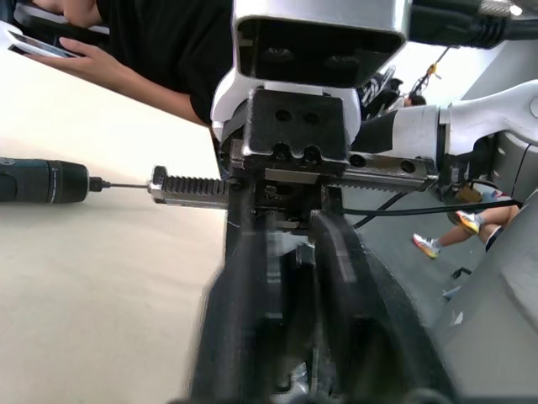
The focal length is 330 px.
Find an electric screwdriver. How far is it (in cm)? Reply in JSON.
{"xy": [44, 181], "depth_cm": 26.6}
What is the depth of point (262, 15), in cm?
7.6
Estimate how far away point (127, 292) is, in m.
0.256
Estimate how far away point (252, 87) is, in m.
0.125
